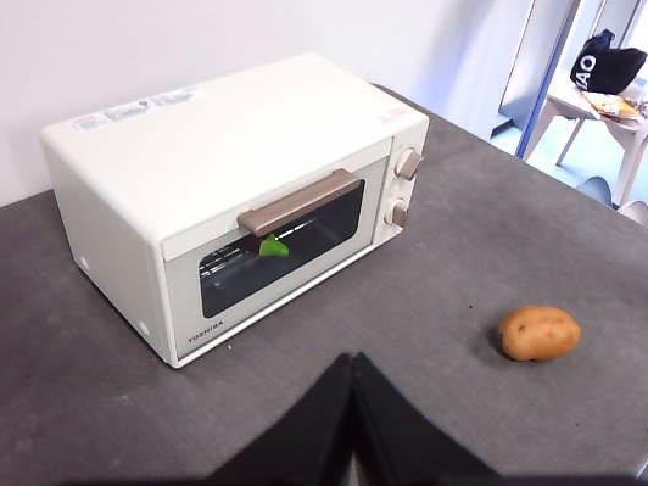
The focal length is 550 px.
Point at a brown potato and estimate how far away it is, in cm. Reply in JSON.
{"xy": [538, 333], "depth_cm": 62.0}
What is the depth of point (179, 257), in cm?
47.2
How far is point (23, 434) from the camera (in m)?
0.519
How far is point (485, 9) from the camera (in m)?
1.348
